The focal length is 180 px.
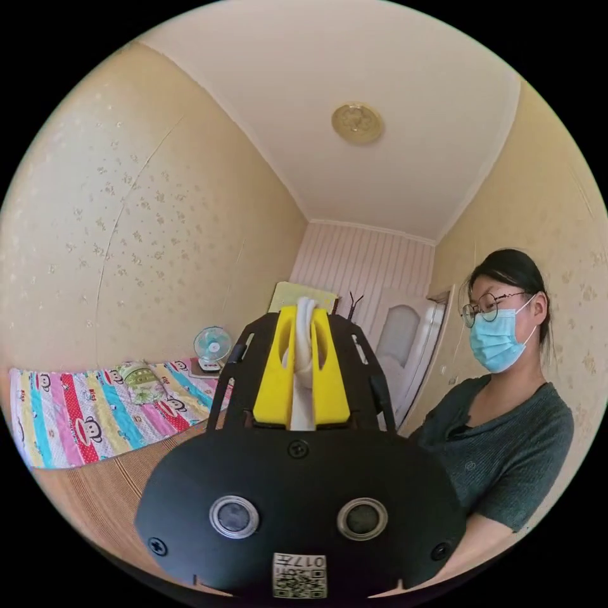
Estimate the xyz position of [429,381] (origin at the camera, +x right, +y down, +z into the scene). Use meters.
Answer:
(1.430, 0.833, 1.684)

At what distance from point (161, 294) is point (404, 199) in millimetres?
3194

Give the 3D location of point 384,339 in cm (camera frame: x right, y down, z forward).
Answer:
(136.6, 52.0, 289.3)

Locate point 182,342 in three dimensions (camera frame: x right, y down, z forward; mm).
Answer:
(-1398, 378, 1729)

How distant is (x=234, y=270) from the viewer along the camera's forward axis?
7.153ft

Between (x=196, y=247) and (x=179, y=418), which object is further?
(x=196, y=247)

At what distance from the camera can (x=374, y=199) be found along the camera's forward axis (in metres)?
2.31

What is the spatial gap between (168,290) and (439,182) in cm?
322.0

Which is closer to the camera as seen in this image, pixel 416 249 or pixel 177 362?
pixel 177 362

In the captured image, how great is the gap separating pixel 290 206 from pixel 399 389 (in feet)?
12.27

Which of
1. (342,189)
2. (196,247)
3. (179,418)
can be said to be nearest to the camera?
(179,418)

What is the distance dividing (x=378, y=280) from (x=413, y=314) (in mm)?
869

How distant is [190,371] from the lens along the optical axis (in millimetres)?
1630

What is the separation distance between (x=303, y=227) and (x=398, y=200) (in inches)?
75.83

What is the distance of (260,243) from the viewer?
8.137ft

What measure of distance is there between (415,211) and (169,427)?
3.74m

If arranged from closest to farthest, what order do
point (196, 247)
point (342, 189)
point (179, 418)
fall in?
point (179, 418)
point (196, 247)
point (342, 189)

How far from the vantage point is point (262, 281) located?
2.80 metres

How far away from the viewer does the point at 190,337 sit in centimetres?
182.3

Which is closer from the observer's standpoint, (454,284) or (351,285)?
(454,284)

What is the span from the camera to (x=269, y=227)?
252.5 centimetres

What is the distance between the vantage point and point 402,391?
8.865ft

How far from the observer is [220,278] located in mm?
2024
